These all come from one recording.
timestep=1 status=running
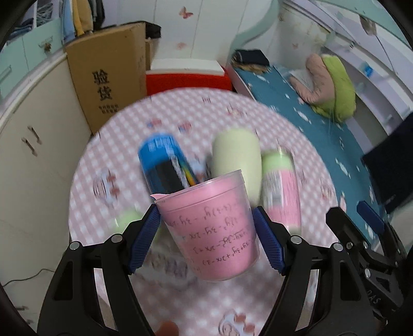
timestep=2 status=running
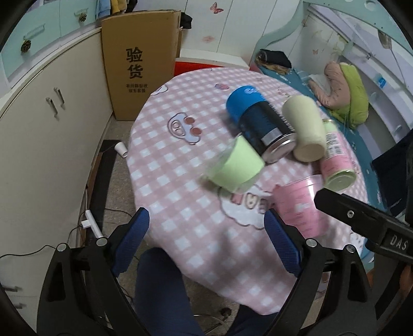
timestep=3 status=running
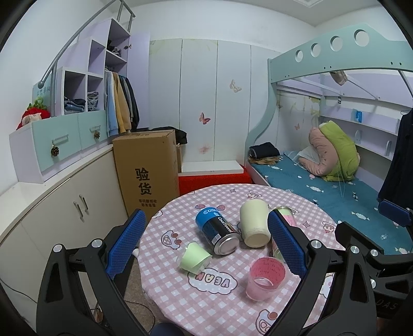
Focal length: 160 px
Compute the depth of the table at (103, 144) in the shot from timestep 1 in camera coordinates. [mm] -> 262mm
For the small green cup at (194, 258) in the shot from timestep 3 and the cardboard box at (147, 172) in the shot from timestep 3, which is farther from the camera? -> the cardboard box
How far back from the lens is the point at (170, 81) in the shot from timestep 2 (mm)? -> 302mm
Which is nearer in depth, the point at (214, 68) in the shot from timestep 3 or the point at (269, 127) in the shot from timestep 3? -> the point at (214, 68) in the shot from timestep 3
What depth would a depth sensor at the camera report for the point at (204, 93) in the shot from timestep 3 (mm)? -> 1596mm
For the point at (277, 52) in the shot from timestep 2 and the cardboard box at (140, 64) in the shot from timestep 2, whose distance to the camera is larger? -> the point at (277, 52) in the shot from timestep 2
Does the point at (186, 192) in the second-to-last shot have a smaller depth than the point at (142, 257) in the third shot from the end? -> nope
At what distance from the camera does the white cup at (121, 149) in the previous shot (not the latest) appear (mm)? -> 957mm
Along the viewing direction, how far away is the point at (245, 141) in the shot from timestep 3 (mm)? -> 1833mm
